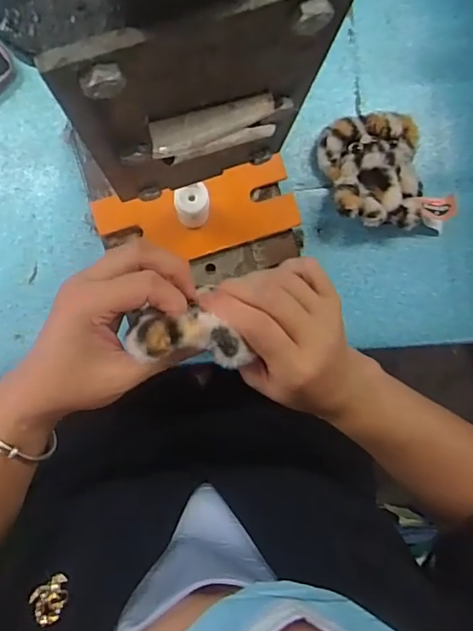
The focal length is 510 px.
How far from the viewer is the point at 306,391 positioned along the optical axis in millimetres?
331

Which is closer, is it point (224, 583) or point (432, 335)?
point (224, 583)

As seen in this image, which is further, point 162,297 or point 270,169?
point 270,169

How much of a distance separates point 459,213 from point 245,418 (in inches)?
11.38

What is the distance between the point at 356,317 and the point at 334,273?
0.046 m

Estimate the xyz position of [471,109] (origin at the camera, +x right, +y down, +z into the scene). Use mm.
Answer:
(225, -197, 489)

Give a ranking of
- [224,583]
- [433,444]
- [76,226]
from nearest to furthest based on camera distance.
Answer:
[224,583] < [433,444] < [76,226]

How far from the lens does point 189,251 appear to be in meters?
0.419

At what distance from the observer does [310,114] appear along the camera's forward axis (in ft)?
1.545

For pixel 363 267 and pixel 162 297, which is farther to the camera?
pixel 363 267

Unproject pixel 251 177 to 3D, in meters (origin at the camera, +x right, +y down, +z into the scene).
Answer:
(0.013, -0.113, 0.419)

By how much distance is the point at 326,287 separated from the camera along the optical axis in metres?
0.339

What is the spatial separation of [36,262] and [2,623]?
28.2 centimetres

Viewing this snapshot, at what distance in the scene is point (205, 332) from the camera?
30.8cm

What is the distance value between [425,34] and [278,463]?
441 millimetres

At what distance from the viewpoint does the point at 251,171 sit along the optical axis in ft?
1.374

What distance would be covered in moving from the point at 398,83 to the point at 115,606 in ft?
1.592

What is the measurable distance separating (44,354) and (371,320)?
0.292 m

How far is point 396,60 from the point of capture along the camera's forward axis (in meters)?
0.485

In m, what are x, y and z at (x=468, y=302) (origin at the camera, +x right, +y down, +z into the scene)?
(0.218, -0.012, 0.480)

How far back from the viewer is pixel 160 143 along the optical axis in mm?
156

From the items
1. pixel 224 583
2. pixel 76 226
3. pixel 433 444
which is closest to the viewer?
pixel 224 583

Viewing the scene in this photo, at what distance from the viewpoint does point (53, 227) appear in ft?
1.502
